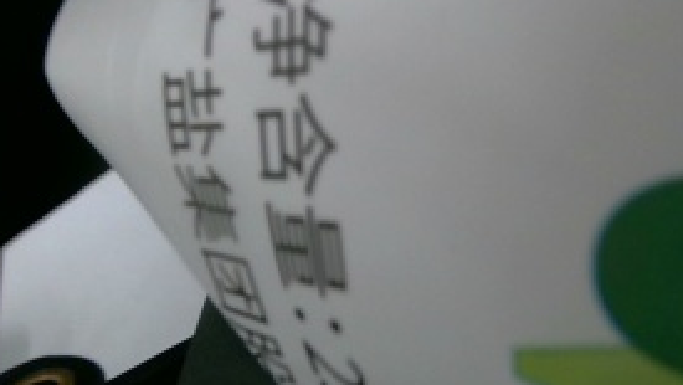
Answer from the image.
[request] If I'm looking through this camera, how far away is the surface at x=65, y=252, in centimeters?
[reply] about 36.8 cm
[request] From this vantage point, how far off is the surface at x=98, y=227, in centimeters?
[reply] about 37.0 cm
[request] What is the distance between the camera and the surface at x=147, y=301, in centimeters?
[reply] about 29.0 cm
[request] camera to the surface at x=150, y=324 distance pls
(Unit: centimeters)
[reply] about 27.7 cm
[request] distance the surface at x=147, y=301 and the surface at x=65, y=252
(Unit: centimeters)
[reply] about 11.3 cm
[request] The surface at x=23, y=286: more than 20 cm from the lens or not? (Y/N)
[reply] Y
